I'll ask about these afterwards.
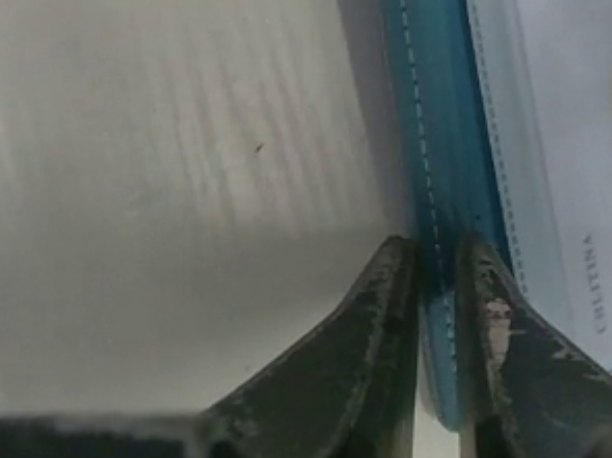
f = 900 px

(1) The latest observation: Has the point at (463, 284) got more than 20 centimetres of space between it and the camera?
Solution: No.
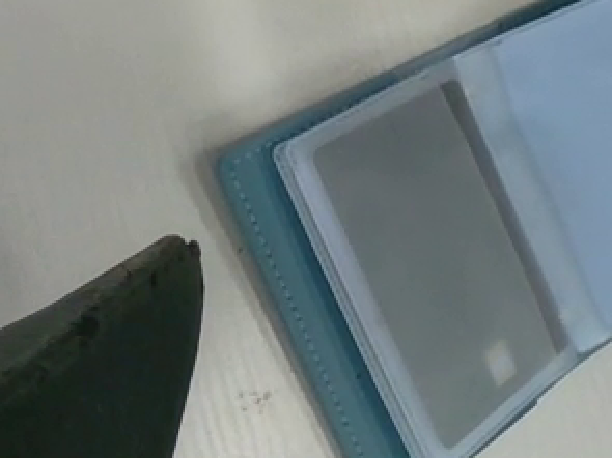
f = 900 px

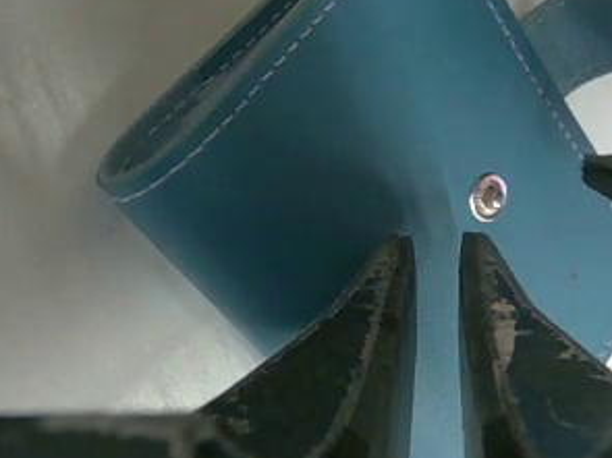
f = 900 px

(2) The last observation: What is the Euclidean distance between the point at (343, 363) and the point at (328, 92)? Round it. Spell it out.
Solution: Six centimetres.
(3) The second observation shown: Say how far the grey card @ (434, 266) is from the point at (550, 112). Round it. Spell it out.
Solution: Six centimetres.
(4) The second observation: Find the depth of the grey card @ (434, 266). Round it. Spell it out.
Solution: Twenty-four centimetres.
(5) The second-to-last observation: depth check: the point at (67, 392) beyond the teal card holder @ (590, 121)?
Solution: No.
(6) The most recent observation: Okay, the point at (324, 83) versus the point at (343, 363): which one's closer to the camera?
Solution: The point at (343, 363).
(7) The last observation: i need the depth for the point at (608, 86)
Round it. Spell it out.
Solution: Twenty centimetres.
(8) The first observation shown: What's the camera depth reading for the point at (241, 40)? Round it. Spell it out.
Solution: Fourteen centimetres.
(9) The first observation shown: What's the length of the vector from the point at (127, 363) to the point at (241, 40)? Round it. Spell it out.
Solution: Five centimetres.
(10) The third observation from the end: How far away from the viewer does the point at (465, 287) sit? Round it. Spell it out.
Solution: Twelve centimetres.
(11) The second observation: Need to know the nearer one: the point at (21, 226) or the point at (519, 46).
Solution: The point at (21, 226).
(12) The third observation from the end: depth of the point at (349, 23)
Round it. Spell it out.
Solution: Fifteen centimetres.
